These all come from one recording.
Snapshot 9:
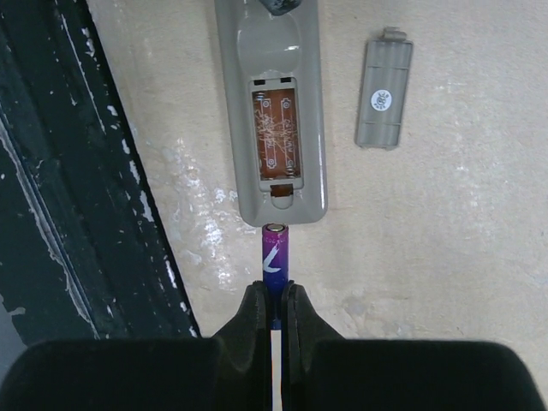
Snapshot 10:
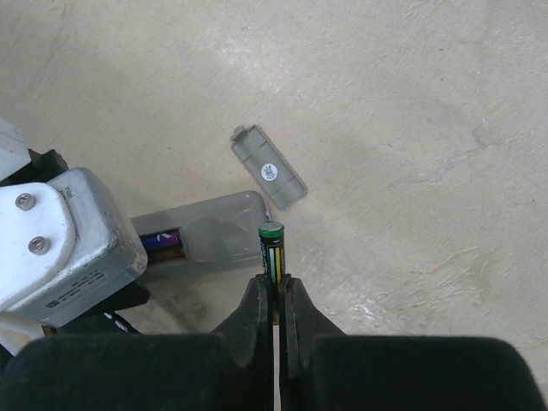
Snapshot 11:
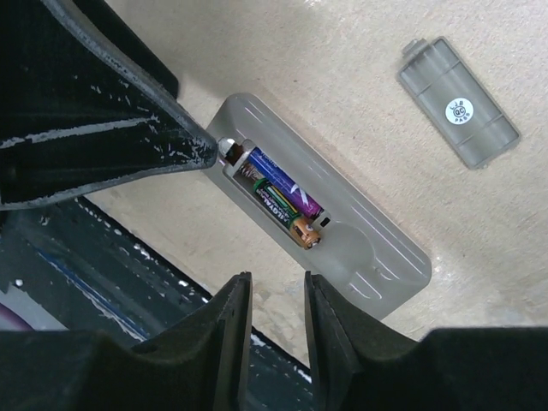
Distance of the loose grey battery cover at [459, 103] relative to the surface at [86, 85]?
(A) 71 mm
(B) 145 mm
B
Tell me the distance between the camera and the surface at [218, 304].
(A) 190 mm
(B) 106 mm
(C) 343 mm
B
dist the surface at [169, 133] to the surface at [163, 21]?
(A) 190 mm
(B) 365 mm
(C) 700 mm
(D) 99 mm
D
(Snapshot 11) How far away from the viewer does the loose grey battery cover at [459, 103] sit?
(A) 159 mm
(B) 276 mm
A
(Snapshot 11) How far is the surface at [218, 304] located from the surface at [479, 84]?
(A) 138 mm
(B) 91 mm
A
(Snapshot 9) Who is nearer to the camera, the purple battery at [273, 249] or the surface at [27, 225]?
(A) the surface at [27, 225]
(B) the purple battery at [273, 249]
B
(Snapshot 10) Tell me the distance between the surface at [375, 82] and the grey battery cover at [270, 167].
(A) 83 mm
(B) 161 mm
A
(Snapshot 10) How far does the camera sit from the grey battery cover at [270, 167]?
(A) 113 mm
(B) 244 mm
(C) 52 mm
B
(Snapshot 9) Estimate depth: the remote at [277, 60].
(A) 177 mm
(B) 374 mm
A
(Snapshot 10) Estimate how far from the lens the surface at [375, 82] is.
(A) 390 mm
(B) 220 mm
B
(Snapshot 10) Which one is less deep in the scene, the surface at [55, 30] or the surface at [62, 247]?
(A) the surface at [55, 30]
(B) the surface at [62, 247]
B
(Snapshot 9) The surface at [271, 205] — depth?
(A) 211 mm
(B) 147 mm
A
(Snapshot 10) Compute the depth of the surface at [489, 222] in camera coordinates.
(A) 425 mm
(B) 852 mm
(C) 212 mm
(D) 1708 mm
C
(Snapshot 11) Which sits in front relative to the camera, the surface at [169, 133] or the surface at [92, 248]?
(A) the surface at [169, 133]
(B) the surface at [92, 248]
A
